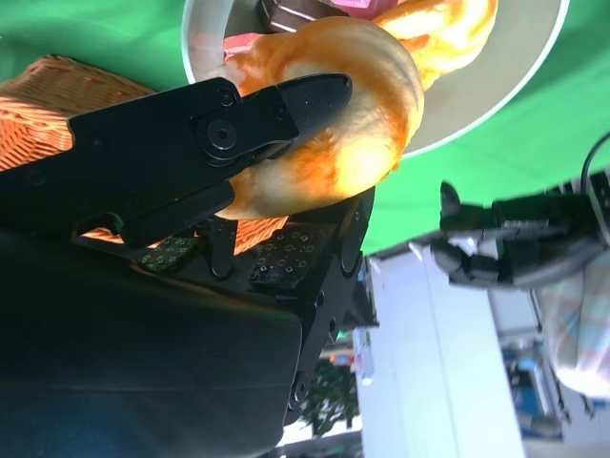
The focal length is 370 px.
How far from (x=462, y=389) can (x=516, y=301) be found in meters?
0.559

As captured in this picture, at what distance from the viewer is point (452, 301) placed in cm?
210.3

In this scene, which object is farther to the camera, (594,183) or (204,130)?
(594,183)

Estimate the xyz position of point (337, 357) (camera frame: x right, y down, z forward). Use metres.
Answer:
(0.219, 1.010, 2.895)

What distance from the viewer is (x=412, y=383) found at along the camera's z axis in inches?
86.24

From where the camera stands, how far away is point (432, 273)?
7.319ft

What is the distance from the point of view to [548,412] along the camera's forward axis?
6.269 feet

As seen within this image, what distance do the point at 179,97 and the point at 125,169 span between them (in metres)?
0.018

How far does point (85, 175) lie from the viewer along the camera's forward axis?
62 millimetres

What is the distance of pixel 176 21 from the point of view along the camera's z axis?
26.7cm

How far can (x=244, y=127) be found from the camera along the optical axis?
0.080m

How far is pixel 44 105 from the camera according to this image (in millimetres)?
242

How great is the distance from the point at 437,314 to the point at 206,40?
2.200 metres

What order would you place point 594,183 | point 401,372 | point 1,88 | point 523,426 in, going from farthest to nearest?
point 401,372 > point 523,426 > point 594,183 > point 1,88

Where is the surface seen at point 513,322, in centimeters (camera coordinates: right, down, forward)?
(110.1, 50.8, 198.8)

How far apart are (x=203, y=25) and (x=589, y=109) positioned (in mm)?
399

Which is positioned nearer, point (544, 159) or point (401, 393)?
point (544, 159)

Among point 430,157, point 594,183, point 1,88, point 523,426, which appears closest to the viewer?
point 1,88

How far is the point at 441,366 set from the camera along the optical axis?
6.801 feet

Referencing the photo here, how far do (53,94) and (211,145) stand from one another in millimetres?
254

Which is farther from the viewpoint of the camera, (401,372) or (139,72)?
(401,372)

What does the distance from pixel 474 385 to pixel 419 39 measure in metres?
2.113

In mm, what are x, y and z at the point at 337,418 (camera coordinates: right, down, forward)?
(301, 2043, 3955)
